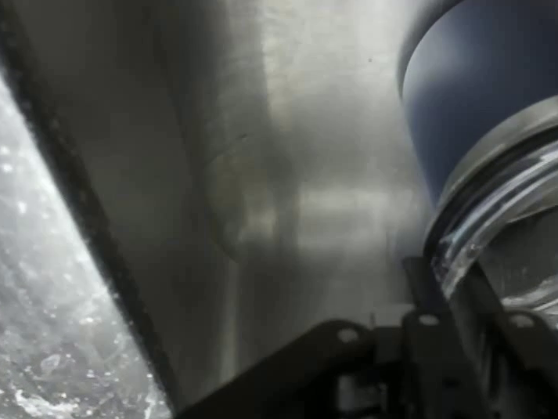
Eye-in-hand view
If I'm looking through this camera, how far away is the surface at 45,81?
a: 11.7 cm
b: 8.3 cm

a

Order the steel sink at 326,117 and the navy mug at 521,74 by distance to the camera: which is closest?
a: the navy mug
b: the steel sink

a

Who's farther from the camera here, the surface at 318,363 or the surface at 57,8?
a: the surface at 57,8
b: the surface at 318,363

a

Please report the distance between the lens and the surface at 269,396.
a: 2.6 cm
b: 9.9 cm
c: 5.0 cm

b

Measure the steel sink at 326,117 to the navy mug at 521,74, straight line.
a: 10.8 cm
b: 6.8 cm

a

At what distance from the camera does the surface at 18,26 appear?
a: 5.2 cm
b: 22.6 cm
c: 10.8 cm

c

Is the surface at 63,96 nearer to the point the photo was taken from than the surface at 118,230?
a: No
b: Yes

b

